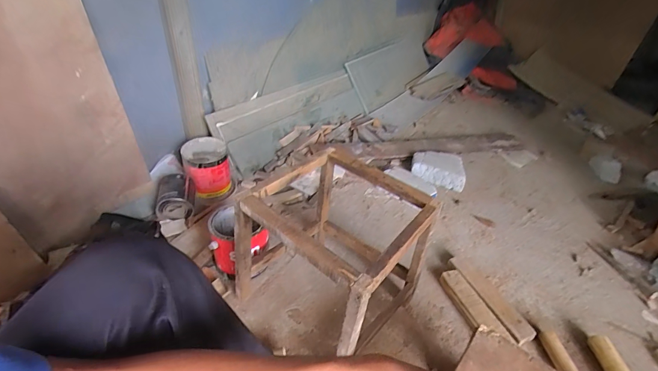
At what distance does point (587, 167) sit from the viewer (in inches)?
59.90

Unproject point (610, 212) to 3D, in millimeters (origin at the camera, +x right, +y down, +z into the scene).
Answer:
(1060, 103, 1259)

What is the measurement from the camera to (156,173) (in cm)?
127.5

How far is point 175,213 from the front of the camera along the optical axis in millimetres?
1045

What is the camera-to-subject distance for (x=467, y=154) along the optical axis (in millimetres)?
1536

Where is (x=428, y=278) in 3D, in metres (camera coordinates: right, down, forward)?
(0.284, 0.265, 0.955)

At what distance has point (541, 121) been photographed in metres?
1.932

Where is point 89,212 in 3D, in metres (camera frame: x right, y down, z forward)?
(-0.679, 0.078, 0.951)

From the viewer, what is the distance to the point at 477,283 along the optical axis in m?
0.912

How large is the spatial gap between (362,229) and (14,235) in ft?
2.997

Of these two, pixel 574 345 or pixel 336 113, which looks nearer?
pixel 574 345

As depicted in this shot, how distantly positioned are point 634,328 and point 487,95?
1.620 m

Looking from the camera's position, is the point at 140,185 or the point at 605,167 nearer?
the point at 140,185

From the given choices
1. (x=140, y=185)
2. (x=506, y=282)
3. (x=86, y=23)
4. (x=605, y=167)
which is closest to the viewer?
(x=86, y=23)

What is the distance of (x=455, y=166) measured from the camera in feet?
4.386

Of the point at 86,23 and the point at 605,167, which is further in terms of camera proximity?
the point at 605,167

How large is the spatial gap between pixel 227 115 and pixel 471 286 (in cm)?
100.0

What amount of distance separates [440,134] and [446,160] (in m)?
0.435

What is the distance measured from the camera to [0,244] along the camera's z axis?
0.765 m

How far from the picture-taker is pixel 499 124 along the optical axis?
1.831 m

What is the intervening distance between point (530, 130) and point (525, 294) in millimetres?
1192

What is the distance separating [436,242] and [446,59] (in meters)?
1.832

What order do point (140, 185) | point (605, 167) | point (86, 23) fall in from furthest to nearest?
point (605, 167), point (140, 185), point (86, 23)
